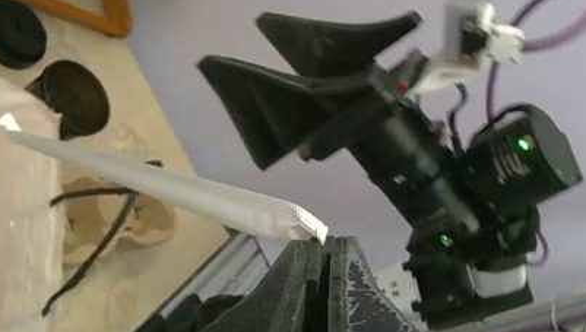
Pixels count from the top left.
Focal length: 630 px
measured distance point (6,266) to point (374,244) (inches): 25.3
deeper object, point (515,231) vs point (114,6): point (114,6)
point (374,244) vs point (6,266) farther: point (374,244)
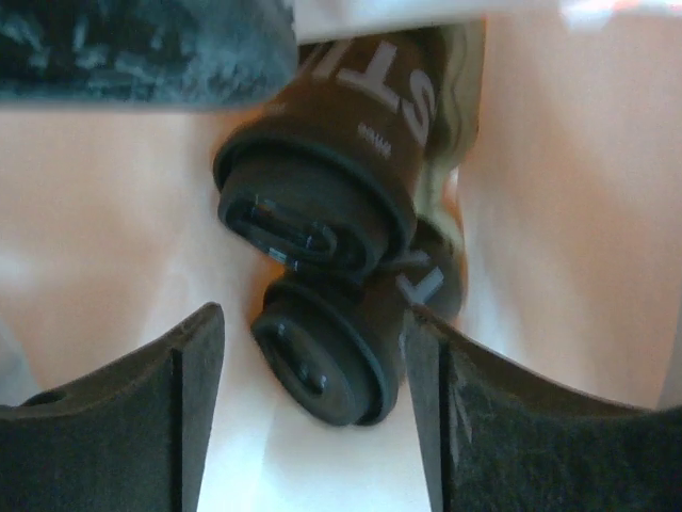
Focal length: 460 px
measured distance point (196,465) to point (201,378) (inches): 0.8
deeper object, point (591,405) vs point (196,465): point (196,465)
